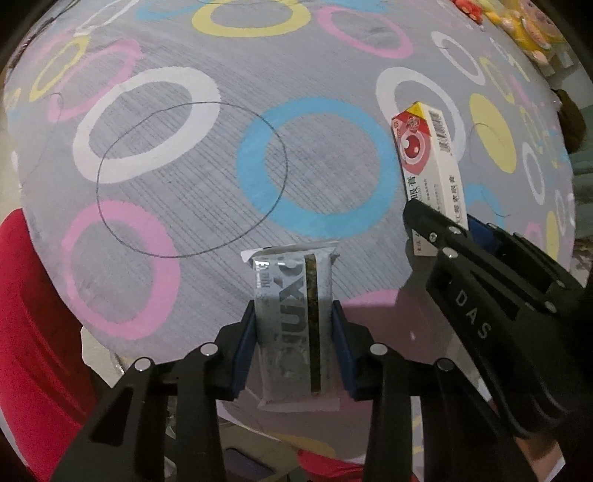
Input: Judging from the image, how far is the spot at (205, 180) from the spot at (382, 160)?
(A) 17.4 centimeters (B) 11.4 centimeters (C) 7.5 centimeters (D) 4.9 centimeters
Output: B
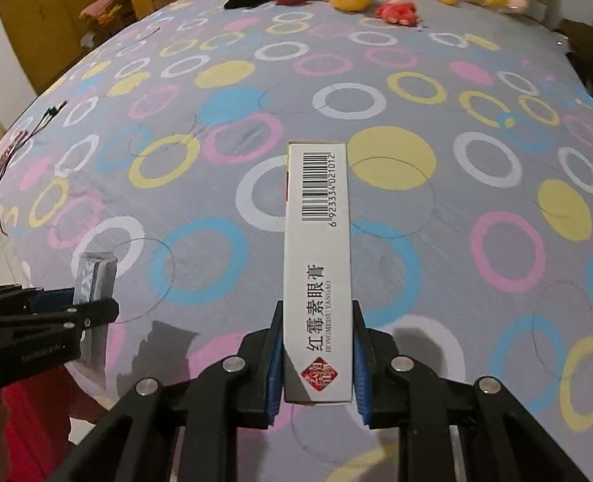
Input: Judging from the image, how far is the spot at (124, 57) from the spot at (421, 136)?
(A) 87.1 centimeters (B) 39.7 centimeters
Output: A
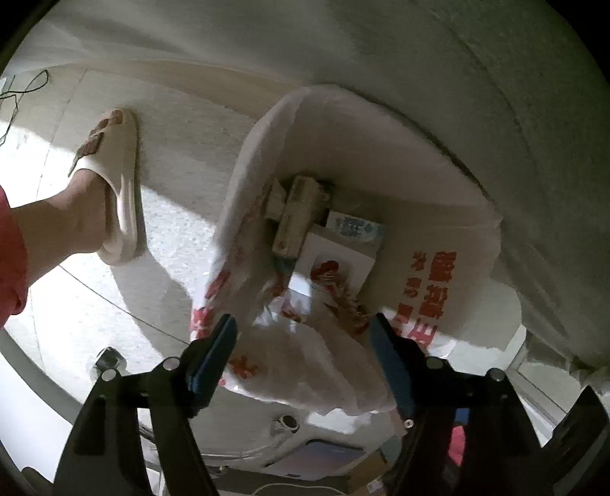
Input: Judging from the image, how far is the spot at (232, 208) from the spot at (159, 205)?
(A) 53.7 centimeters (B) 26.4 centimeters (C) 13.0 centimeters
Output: B
